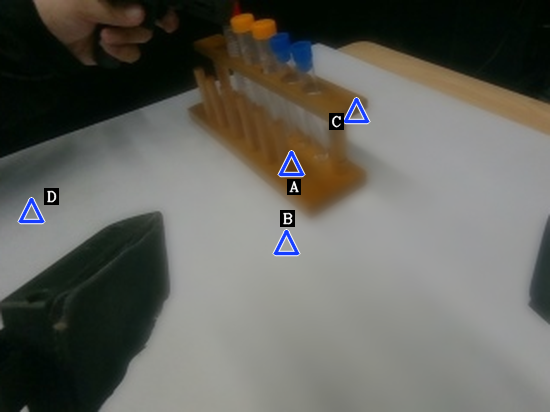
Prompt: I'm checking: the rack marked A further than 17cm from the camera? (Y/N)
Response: Y.

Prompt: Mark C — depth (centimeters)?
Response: 28.1cm.

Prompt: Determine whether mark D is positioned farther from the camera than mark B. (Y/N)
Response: Y.

